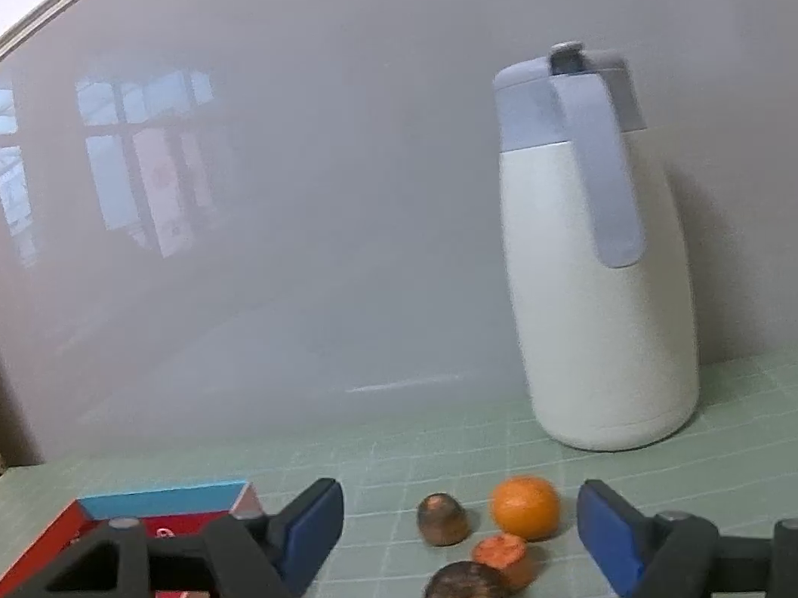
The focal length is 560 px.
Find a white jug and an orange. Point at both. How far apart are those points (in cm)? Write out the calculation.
White jug: pixel (598, 247), depth ~ 28.7 cm
Orange: pixel (522, 503), depth ~ 30.7 cm
Gap across the image ~ 14.5 cm
Depth gap = 30.7 - 28.7 = 2.0 cm
Distance = sqrt(gap across the image**2 + depth gap**2) = sqrt(14.5**2 + 2.0**2) = 14.6 cm
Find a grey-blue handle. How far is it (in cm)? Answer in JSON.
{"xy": [581, 94], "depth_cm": 27.8}
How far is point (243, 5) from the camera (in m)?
0.423
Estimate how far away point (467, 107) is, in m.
0.440
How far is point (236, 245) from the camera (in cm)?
50.6
